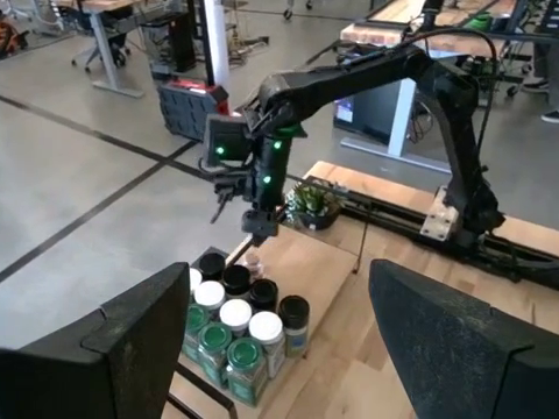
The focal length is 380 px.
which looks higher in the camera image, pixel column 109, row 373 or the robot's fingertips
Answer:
the robot's fingertips
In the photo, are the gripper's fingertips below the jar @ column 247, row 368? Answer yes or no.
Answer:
no
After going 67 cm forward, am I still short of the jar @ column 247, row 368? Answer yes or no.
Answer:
no
